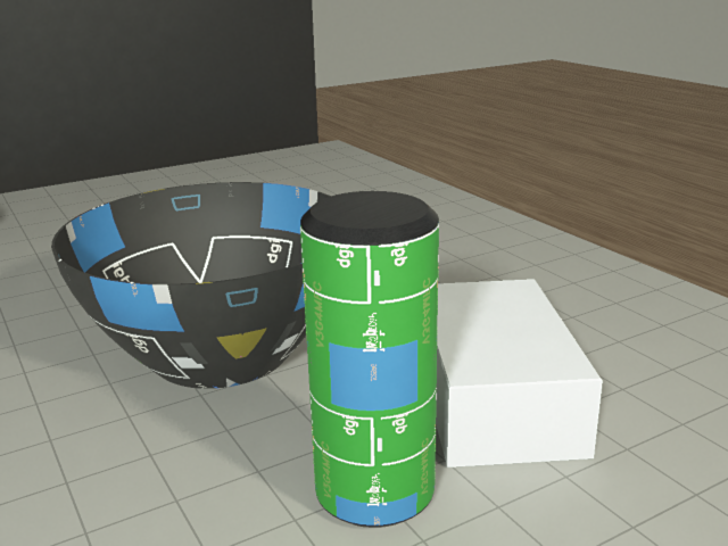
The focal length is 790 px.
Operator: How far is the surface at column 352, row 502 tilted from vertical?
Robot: 0°.
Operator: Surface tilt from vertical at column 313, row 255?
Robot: 0°.
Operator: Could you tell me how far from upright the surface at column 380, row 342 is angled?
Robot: 0°.
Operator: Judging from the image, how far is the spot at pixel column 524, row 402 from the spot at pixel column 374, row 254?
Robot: 12.2 cm.
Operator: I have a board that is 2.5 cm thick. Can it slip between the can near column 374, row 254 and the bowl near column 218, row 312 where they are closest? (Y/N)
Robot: Y.
